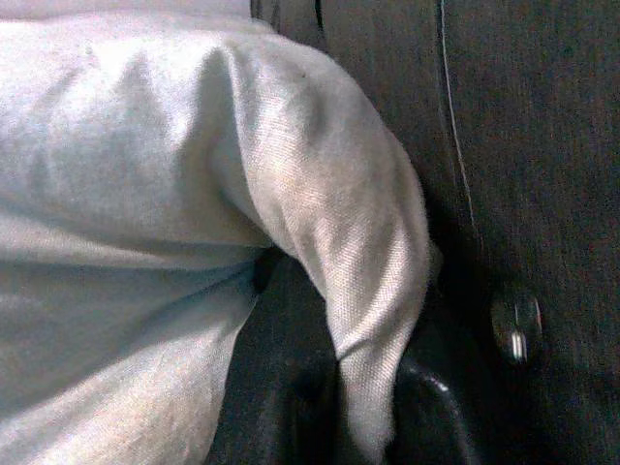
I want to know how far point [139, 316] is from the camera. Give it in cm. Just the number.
9
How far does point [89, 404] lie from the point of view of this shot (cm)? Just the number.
8
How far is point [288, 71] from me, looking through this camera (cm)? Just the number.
7
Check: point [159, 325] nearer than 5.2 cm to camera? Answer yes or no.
no
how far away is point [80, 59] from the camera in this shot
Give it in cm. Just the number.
7
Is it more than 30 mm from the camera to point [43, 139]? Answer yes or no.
yes
